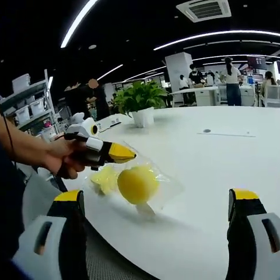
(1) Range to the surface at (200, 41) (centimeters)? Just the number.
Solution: 309.6
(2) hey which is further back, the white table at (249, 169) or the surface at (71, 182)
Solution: surface at (71, 182)
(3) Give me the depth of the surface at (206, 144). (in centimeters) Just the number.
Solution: 43.7
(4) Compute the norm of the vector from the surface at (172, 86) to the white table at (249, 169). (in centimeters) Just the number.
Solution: 580.0
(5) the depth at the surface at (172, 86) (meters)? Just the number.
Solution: 5.278
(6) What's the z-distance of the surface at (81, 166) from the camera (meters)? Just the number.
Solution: 0.263
